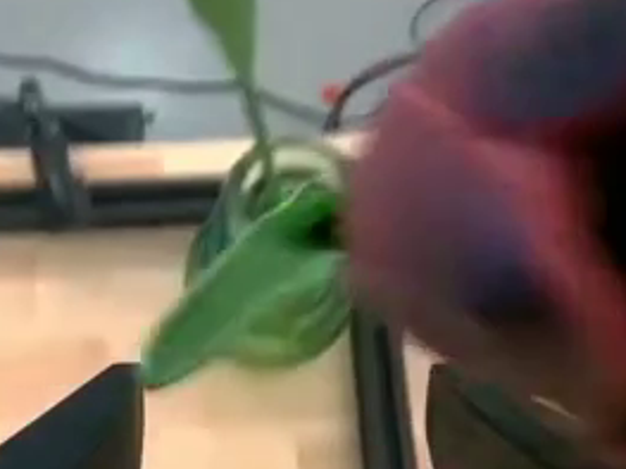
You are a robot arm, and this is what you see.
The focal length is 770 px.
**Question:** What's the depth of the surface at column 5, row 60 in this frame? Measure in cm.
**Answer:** 131.5

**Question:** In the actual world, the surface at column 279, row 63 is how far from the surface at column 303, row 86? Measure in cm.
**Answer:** 6.2

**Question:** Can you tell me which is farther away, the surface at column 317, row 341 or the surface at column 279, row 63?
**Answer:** surface at column 279, row 63

